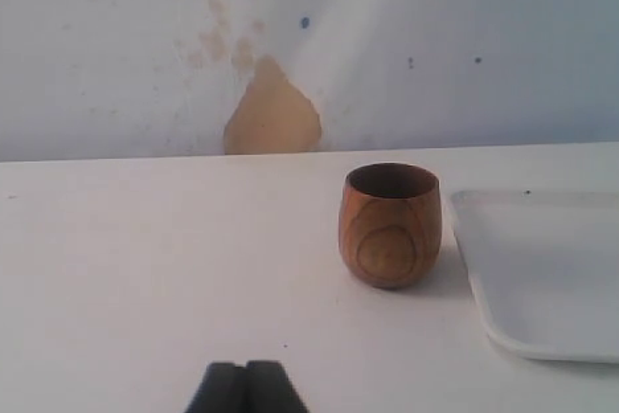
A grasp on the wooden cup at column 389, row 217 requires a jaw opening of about 2.4 in.
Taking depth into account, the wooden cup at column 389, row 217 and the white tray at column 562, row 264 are 5.2 in apart.
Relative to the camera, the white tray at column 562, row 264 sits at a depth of 16.9 in.
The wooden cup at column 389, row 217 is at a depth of 15.2 in.
